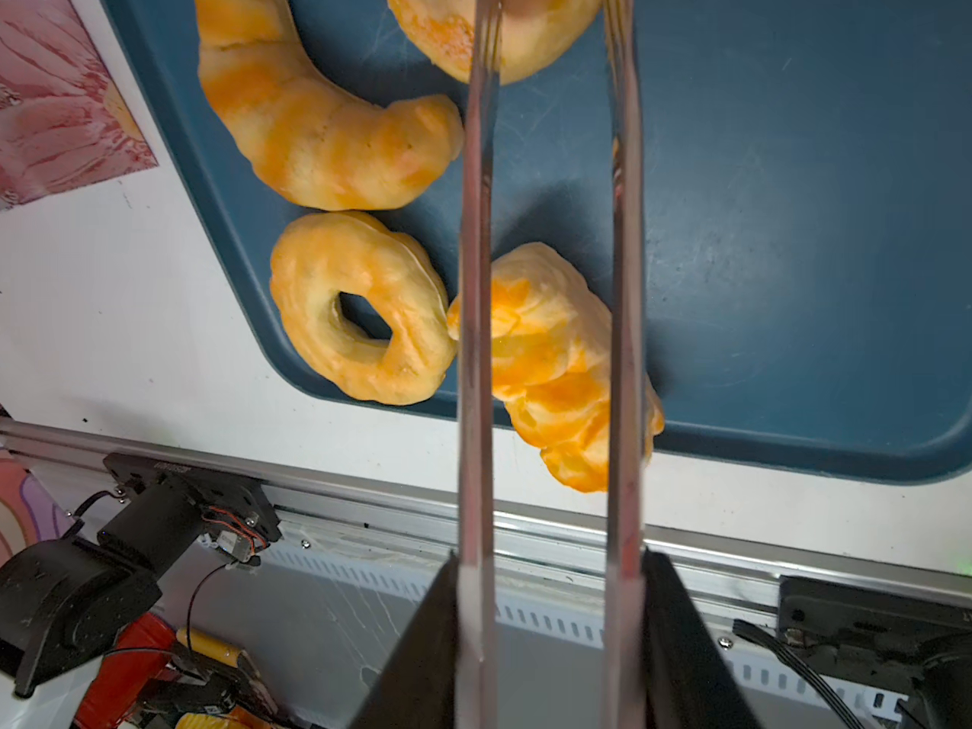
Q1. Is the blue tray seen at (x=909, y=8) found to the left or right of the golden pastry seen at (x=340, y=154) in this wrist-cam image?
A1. right

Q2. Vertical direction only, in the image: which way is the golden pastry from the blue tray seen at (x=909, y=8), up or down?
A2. down

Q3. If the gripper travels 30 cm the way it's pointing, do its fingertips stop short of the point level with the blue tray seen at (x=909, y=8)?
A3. no

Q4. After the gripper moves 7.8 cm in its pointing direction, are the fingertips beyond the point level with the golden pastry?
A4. no

